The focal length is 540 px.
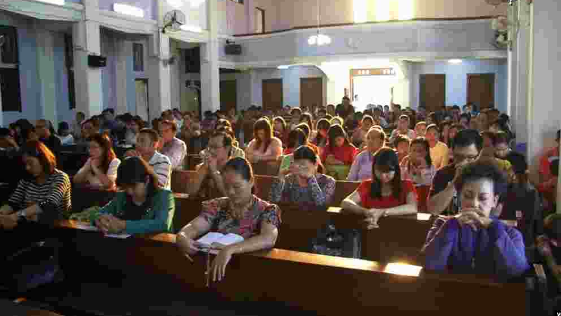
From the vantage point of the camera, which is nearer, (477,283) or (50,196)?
(477,283)

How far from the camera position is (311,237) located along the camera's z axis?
410 cm

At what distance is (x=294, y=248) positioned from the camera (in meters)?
4.20

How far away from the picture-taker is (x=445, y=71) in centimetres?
1838

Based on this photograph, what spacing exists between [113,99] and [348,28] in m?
7.46

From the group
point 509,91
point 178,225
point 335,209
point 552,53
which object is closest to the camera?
point 335,209

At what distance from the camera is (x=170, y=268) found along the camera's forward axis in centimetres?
318

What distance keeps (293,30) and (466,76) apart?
235 inches

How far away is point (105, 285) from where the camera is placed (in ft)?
11.1

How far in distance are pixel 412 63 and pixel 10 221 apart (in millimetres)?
16271

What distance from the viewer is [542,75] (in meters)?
6.69

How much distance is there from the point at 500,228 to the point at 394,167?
4.76 feet

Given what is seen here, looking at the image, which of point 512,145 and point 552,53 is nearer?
point 552,53

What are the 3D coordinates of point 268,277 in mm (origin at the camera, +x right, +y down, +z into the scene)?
(-61, 622, 2846)

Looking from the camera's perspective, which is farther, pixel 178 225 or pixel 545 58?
pixel 545 58

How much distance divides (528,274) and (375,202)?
1.65 m

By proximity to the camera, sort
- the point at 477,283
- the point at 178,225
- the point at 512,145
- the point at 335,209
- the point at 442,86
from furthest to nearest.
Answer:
the point at 442,86 → the point at 512,145 → the point at 178,225 → the point at 335,209 → the point at 477,283

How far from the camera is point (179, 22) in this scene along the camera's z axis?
13.9m

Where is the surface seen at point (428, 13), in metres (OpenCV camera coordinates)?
(5.48, -5.32, 20.11)

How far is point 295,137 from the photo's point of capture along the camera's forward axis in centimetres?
707

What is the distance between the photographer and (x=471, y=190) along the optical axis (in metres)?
2.67

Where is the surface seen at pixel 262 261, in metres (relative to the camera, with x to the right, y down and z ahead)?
(-0.10, 0.54, 2.84)

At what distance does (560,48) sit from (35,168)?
6.04 m
